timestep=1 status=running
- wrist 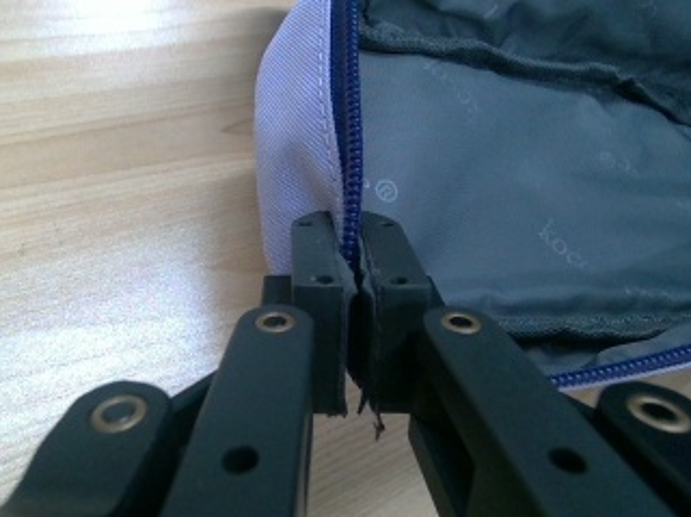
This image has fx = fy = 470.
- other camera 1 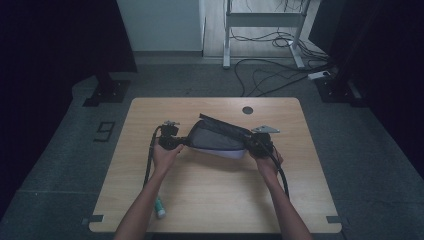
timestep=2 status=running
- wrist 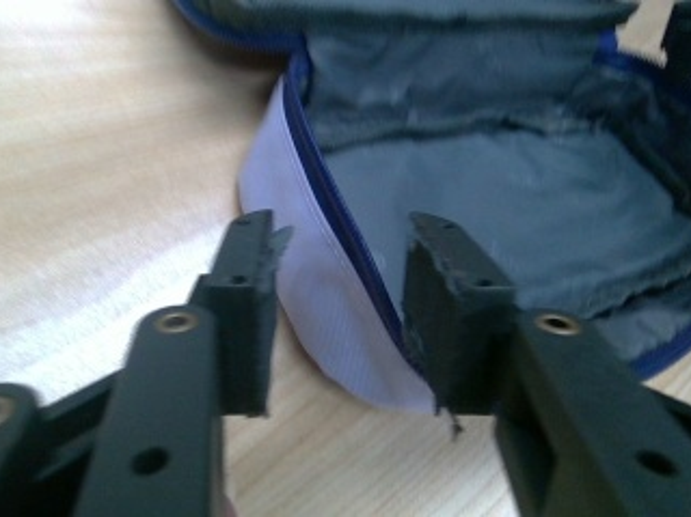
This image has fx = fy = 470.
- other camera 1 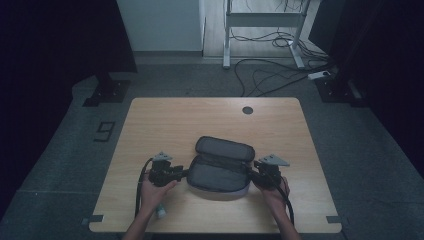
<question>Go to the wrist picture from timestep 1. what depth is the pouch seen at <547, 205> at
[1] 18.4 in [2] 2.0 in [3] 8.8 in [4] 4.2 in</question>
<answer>3</answer>
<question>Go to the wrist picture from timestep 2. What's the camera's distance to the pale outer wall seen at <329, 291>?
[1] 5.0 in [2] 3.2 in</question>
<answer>1</answer>
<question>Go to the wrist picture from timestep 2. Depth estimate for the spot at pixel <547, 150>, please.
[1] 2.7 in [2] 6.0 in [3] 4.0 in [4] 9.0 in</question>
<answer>4</answer>
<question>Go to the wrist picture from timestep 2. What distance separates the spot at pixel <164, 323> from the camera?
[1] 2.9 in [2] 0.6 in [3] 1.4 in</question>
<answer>1</answer>
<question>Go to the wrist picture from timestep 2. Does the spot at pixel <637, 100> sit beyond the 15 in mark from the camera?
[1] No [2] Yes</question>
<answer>1</answer>
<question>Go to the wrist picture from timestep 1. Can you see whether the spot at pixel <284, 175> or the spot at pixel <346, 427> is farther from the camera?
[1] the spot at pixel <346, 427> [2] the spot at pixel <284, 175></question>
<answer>1</answer>
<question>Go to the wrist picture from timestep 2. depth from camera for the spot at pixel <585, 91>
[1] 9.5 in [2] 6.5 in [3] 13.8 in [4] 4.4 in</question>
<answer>1</answer>
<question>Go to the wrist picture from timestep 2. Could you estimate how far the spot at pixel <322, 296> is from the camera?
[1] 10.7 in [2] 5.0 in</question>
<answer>2</answer>
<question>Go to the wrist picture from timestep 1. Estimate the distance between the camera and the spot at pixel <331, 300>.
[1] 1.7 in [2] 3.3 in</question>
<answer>2</answer>
